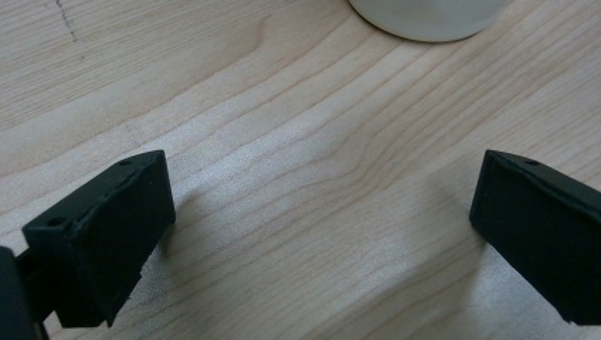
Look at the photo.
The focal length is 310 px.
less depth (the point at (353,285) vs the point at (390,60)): the point at (353,285)
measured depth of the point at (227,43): 12 cm
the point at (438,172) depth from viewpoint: 10 cm
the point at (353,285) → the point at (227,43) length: 10 cm
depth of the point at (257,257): 9 cm
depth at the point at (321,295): 9 cm
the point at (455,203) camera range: 10 cm
